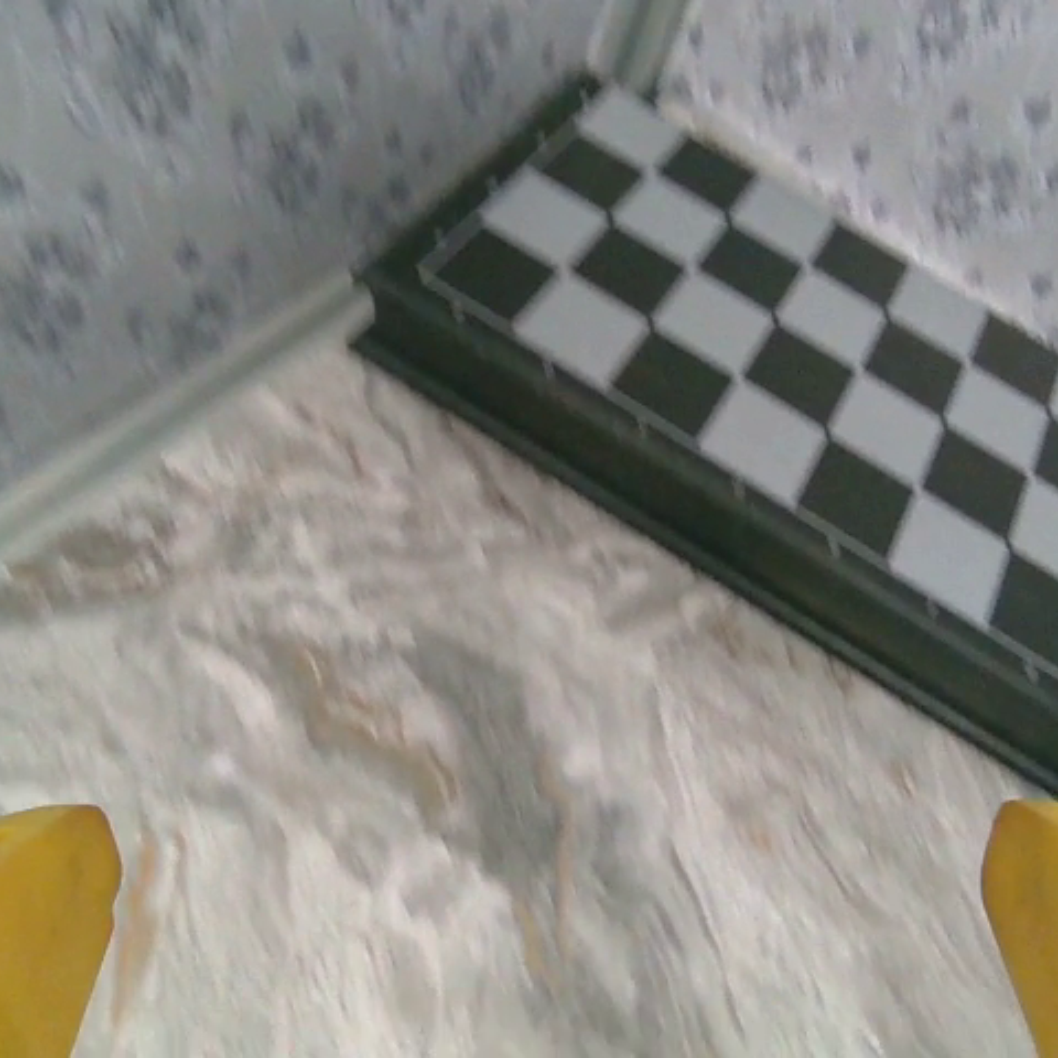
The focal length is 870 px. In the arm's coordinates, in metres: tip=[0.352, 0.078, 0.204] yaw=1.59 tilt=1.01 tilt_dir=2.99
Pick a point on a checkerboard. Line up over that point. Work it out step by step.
Checkerboard: at (977, 474)
Going straight down, the gripper lands at: (385, 978)
Error right in the image ≈ 0.209 m
Error up in the image ≈ 0.175 m
Image right, in the arm's axes = (cos(yaw), sin(yaw)) = (cos(1.59), sin(1.59)) = (-0.019, 1.000)
Image up, in the arm's axes = (-sin(yaw), cos(yaw)) = (-1.000, -0.019)
Move = error right × image right + error up × image up = 0.209 × (-0.019, 1.000) + 0.175 × (-1.000, -0.019) = (-0.179, 0.206) m
Target = tip + move = (0.352, 0.078) + (-0.179, 0.206) = (0.173, 0.284) m
Length of the move = √((-0.179)² + 0.206²) = 0.273 m
Lined up before moving (within 0.02 m)? 0.273 ≥ 0.02, so no
